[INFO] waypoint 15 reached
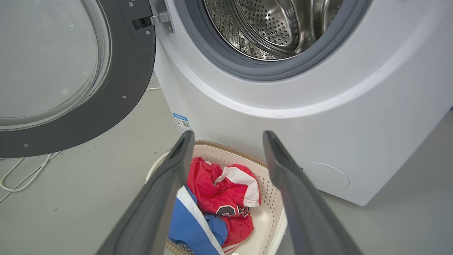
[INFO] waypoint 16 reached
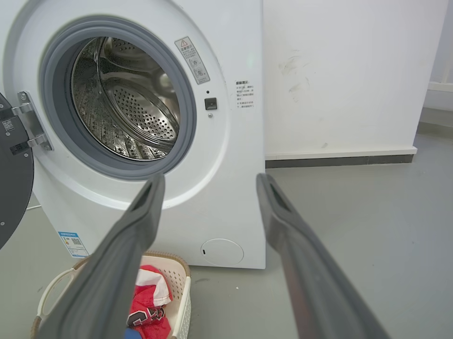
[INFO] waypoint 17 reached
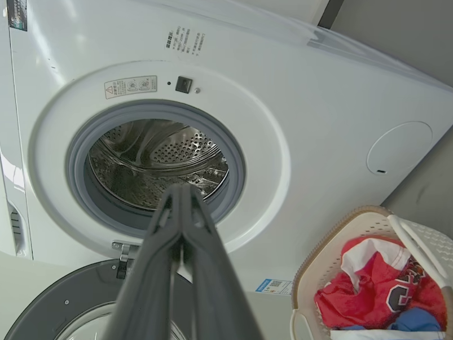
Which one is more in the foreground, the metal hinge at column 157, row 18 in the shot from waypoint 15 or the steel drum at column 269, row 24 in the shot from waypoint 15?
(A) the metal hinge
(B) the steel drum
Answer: (A)
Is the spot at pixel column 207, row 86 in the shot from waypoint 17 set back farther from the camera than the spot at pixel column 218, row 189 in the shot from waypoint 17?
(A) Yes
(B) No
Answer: (B)
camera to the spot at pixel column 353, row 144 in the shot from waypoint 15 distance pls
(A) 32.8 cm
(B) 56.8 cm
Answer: (A)
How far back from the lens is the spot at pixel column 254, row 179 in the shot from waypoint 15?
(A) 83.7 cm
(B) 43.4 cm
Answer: (B)
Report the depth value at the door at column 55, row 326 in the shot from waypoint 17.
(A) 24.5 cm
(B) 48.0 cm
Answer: (B)
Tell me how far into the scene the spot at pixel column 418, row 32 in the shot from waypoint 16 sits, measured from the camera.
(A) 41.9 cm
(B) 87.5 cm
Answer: (B)
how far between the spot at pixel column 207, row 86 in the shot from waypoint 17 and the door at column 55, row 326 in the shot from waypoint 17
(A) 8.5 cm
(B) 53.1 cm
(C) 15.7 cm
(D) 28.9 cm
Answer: (B)
